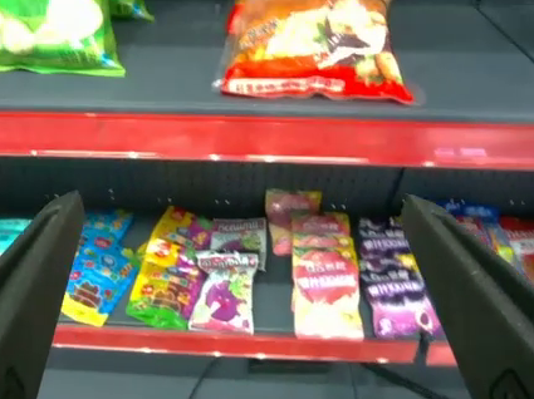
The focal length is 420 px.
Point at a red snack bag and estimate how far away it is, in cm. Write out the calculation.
Position in the image: (310, 43)
Endpoints: (230, 42), (390, 48)
Size in the image = √((390 − 230)² + (48 − 42)²) = 160 px
Real size ≈ 14.8 cm
Depth = focal length × real size / size in the image = 420 × 14.8 / 160 = 38.9 cm
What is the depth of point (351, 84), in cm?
38.6
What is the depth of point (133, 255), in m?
0.780
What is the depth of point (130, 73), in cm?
43.1
